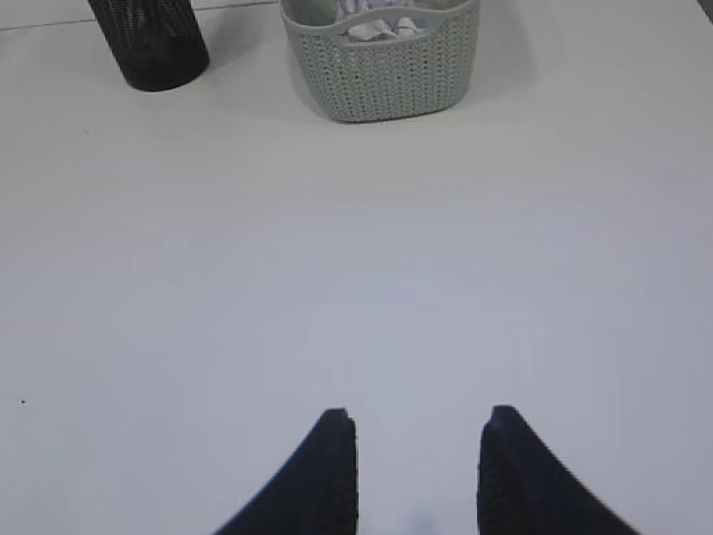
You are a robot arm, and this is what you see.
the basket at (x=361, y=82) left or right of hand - left
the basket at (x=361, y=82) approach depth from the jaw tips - 41 cm
